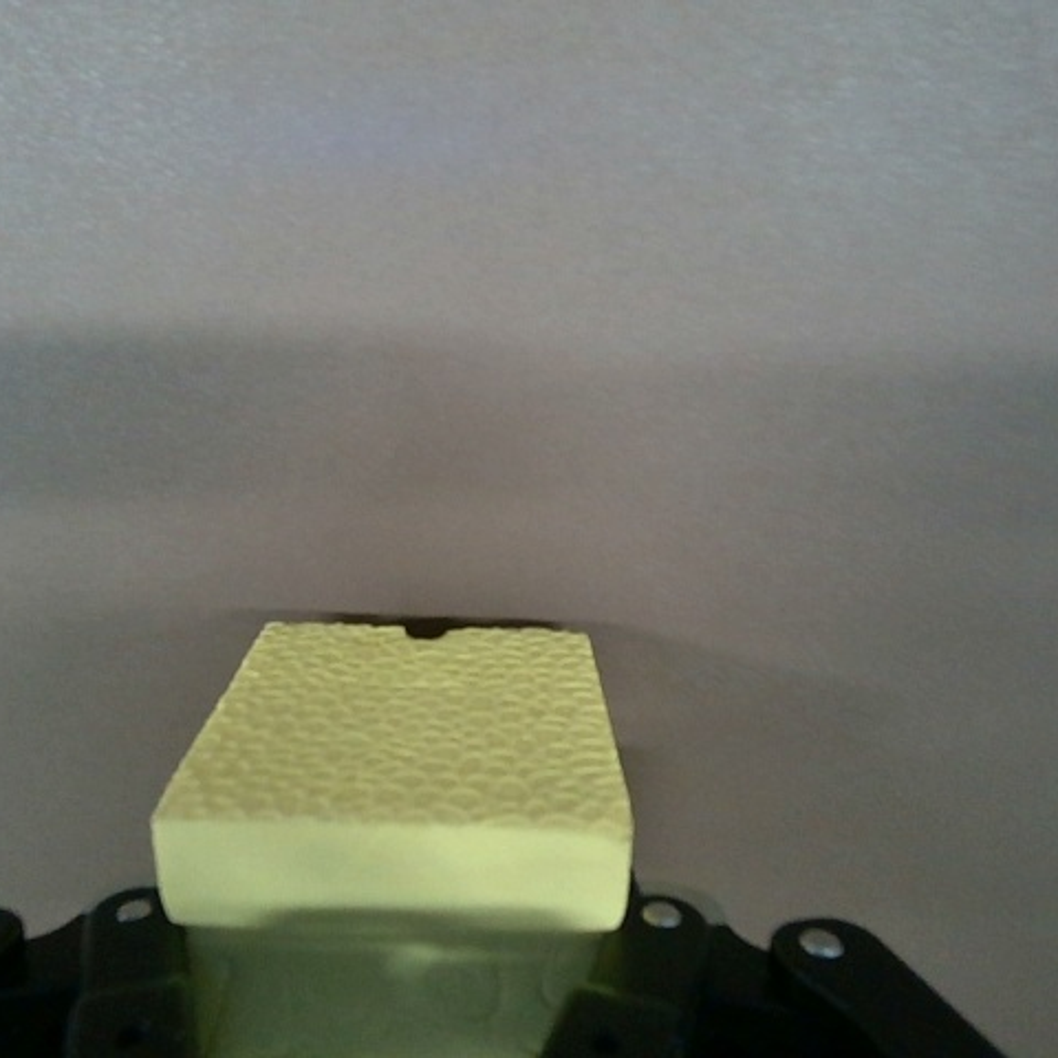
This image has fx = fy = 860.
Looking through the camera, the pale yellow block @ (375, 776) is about 117 mm away.
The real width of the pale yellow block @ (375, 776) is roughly 61 mm.
